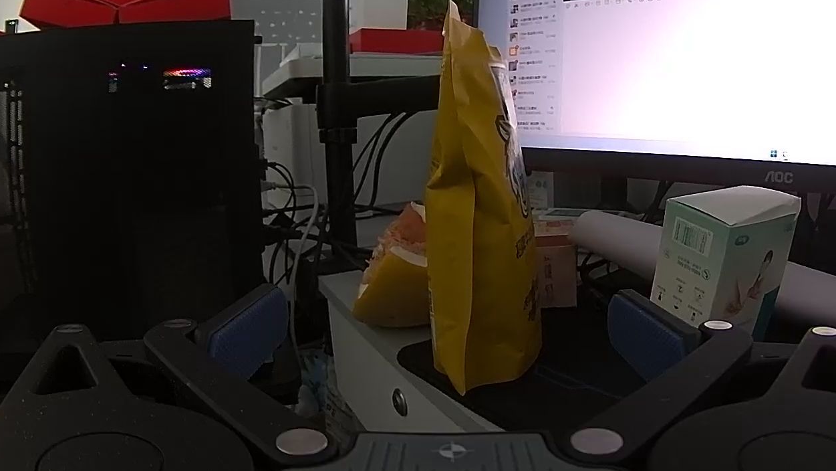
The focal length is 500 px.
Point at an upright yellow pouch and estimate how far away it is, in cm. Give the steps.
Location: (480, 213)
Opposite edges: (469, 25), (488, 384)
Apparent span = √((488 − 469)² + (384 − 25)²) = 360 px
Actual span ≈ 20.9 cm
Distance = focal length × actual span / apparent span = 500 × 20.9 / 360 = 29.0 cm
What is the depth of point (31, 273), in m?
0.374
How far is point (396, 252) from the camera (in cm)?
33.2
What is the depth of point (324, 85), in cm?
53.8
